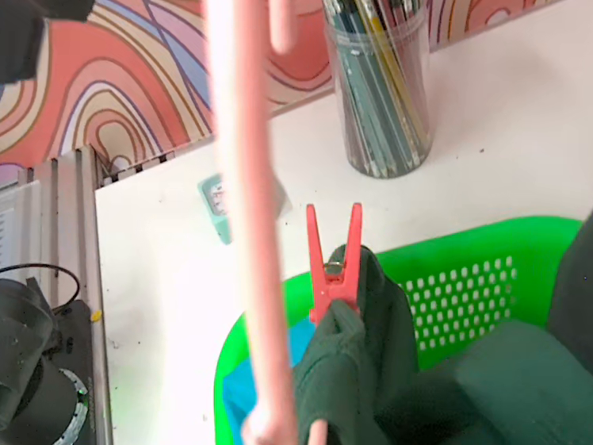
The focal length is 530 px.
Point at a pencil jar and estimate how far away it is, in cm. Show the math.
Position in the image: (379, 63)
Opposite edges: (340, 101), (424, 89)
Size in the image = sqrt((424 - 340)**2 + (101 - 89)**2) = 85 px
Physical size ~ 7.3 cm
Depth = focal length * physical size / size in the image = 530 * 7.3 / 85 = 45.5 cm
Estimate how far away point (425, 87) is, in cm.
47.5
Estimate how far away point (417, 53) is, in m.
0.435
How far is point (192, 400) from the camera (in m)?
0.424
